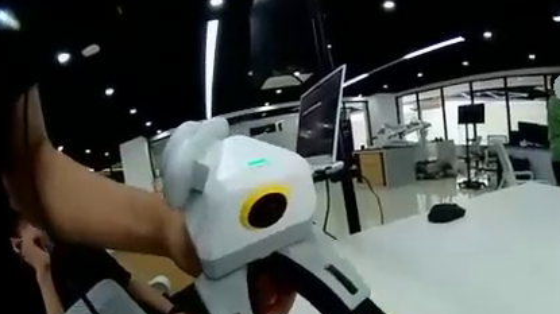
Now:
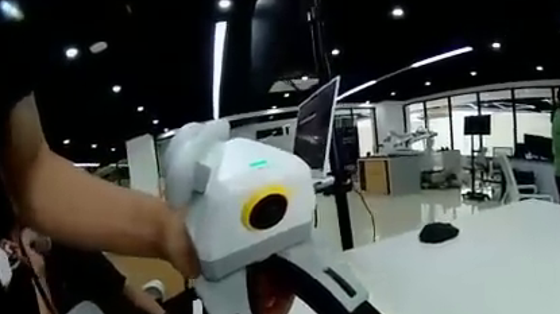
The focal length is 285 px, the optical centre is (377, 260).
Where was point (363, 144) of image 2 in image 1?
[357, 138]
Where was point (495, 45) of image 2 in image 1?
[487, 34]
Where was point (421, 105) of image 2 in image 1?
[414, 97]
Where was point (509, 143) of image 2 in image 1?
[503, 131]
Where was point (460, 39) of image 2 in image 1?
[452, 31]
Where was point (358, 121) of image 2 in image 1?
[351, 115]
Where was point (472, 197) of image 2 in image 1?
[469, 186]
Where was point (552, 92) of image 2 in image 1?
[544, 79]
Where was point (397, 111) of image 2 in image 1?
[390, 103]
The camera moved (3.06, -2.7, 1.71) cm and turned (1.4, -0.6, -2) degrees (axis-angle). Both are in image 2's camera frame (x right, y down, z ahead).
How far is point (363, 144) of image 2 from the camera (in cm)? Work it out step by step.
Same point in image 1: (357, 138)
Lens distortion: too large to triangulate
Estimated depth ≈ 558.5 cm
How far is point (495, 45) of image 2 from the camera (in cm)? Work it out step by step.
Same point in image 1: (487, 34)
Lens distortion: too large to triangulate
Estimated depth ≈ 303.1 cm
